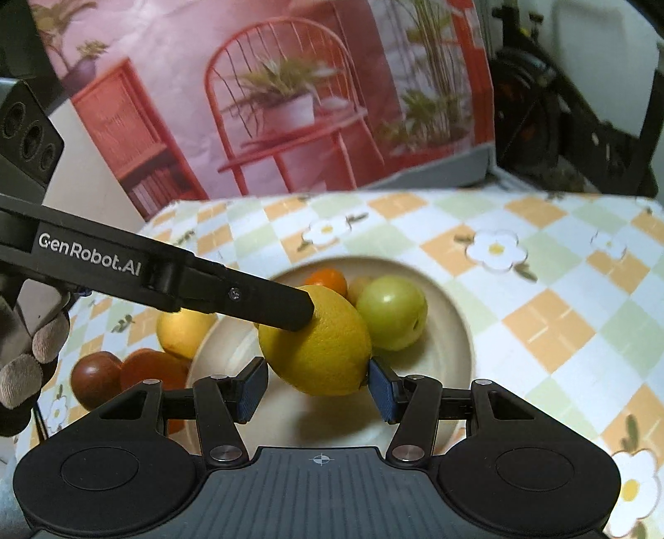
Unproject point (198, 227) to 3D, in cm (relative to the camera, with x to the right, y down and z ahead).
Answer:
(-19.2, -10.0, 47.0)

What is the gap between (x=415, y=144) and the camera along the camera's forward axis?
897 mm

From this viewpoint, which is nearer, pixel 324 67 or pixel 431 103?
pixel 324 67

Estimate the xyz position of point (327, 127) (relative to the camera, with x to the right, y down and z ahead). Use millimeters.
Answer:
(29, -464, 804)

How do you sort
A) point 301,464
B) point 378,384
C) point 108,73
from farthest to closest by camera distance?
1. point 108,73
2. point 378,384
3. point 301,464

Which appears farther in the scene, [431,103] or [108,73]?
[431,103]

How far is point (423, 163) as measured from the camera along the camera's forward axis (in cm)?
95.0

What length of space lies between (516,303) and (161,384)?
0.23 m

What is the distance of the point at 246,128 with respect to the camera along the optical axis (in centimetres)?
74.7

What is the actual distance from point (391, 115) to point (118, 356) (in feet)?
3.03

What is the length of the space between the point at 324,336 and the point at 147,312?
0.31 metres

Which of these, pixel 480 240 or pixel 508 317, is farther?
pixel 480 240

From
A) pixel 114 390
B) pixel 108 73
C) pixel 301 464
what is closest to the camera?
pixel 301 464

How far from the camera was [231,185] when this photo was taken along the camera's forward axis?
0.84 m

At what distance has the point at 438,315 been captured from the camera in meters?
0.19

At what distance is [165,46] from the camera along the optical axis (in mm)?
528

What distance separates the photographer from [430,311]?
0.20 metres

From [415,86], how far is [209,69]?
23.72 inches

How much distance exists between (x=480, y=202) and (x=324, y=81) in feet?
2.16

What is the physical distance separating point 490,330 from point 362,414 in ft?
0.34

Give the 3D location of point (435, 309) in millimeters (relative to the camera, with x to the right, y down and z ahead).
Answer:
(77, 13, 193)

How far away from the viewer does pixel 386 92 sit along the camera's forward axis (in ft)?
2.53

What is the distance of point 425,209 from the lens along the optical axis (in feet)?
1.02
